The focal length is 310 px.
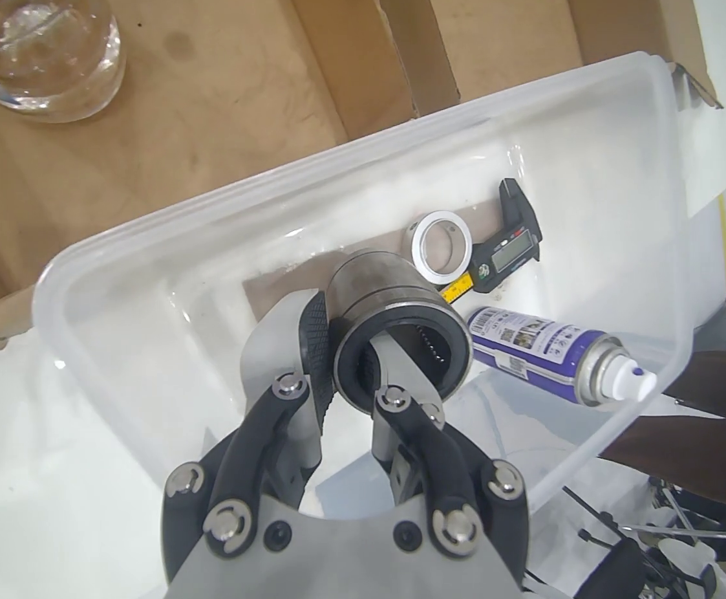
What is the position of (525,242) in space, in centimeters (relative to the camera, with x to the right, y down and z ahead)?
(12.5, -4.3, 24.6)

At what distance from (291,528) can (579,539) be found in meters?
2.16

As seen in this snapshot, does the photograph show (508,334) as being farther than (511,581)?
Yes

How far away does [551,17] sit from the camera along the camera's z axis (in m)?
0.25

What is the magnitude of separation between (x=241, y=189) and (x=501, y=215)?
22.0 cm

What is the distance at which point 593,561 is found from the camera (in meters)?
1.56

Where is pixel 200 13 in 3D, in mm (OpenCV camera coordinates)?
(-87, -154, 157)

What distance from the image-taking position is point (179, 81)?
0.517ft

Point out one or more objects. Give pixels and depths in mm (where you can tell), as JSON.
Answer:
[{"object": "dark metal bearing sleeve", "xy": [397, 331]}, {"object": "blue spray can", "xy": [548, 350], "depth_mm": 182}, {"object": "clear plastic bin", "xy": [193, 214]}, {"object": "digital caliper", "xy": [507, 247], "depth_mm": 239}, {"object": "silver ring", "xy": [439, 247]}]

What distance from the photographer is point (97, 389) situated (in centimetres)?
7.9

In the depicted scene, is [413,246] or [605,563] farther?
[605,563]

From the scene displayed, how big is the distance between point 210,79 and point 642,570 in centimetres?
195.7

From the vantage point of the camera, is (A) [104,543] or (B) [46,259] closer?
(B) [46,259]

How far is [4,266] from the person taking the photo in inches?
5.19

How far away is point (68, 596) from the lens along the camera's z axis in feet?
0.51

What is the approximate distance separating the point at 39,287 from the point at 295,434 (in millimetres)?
79

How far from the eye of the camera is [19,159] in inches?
5.20

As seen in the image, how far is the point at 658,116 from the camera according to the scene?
17.0 centimetres
